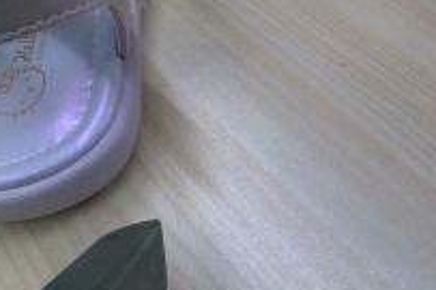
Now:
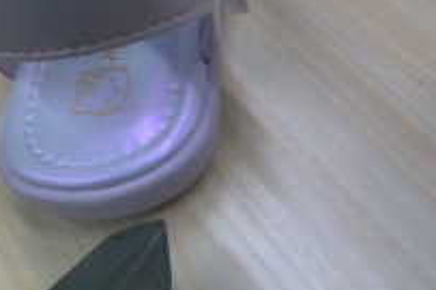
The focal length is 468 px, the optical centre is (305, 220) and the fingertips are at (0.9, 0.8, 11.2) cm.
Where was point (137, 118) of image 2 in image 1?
[52, 116]
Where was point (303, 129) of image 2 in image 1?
[227, 118]
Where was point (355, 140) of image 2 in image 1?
[278, 126]
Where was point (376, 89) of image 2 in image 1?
[299, 74]
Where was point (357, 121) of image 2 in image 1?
[280, 107]
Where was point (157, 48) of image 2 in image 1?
[73, 47]
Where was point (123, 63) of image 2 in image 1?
[38, 63]
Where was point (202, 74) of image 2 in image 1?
[119, 69]
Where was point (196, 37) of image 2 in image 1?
[111, 34]
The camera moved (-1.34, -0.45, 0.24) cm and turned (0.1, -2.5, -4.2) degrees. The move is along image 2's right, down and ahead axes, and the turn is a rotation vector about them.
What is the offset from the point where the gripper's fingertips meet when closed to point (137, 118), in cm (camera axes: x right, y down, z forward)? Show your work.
Match in image 1: (52, 116)
Lens distortion: small
Corrected for the turn = (52, 116) rotated by (-0.1, 2.5, 4.2) degrees = (86, 102)
Shift in x = 86 − 137 = -51 px
Pixels from centre = 86 − 305 = -219 px
Depth = (focal length × move right − pixels from centre × move ahead) / shift = (468 × (-1.34) − (-219) × 0.24) / (-51) = (-627.12 − (-52.56)) / (-51) = -574.56 / (-51) = 11.3 cm
Right of the camera = (x − centre x) × depth / focal length = (137 − 305) × 11.3 / 468 = -4.1 cm
Down from the camera = (y − centre y) × depth / focal length = (118 − 220) × 11.3 / 468 = -2.5 cm
Offset = (right, down, depth) − fingertips = (-4.1, -2.5, 11.3) − (0.9, 0.8, 11.2) = (-5.0, -3.3, 0.1) cm
Between the fingers? no
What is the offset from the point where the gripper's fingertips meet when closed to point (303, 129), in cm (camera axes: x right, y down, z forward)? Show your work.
Match in image 1: (227, 118)
Lens distortion: small
Corrected for the turn = (227, 118) rotated by (-0.1, 2.5, 4.2) degrees = (255, 115)
Shift in x = 255 − 303 = -48 px
Pixels from centre = 255 − 305 = -50 px
Depth = (focal length × move right − pixels from centre × move ahead) / shift = (468 × (-1.34) − (-50) × 0.24) / (-48) = (-627.12 − (-12)) / (-48) = -615.12 / (-48) = 12.8 cm
Right of the camera = (x − centre x) × depth / focal length = (303 − 305) × 12.8 / 468 = -0.1 cm
Down from the camera = (y − centre y) × depth / focal length = (129 − 220) × 12.8 / 468 = -2.5 cm
Offset = (right, down, depth) − fingertips = (-0.1, -2.5, 12.8) − (0.9, 0.8, 11.2) = (-1.0, -3.3, 1.6) cm
Between the fingers? no
